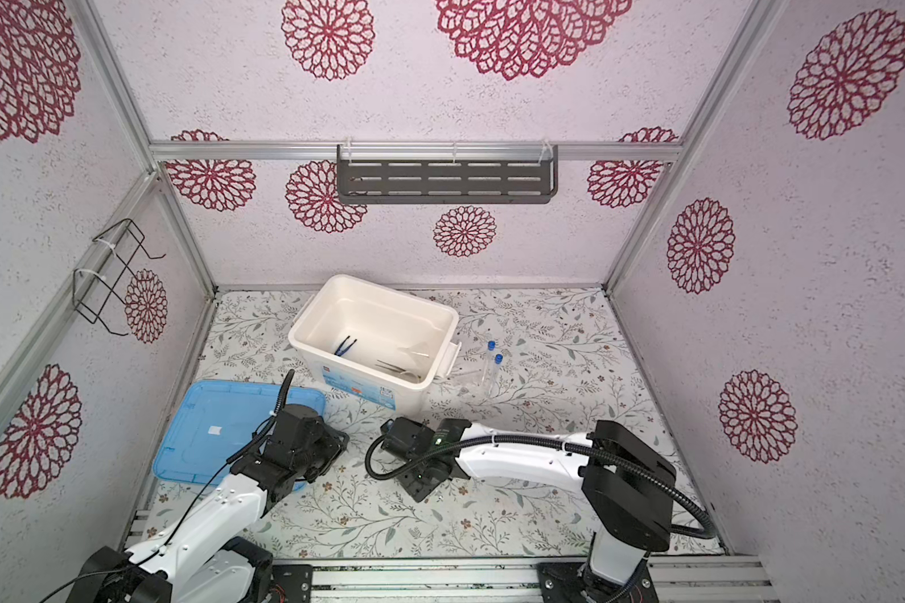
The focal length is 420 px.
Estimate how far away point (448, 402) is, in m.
1.004
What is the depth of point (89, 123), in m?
0.787
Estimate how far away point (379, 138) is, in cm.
94.2
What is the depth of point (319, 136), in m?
0.941
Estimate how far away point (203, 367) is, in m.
1.074
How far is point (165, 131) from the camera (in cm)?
93.0
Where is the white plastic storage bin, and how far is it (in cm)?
(357, 337), 111.8 cm
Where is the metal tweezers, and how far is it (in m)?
(381, 363), 1.064 m
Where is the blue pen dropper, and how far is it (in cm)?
(337, 352), 108.5 cm
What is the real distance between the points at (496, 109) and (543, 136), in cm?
13.2
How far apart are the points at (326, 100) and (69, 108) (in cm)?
45.8
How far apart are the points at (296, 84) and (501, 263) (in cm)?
69.9
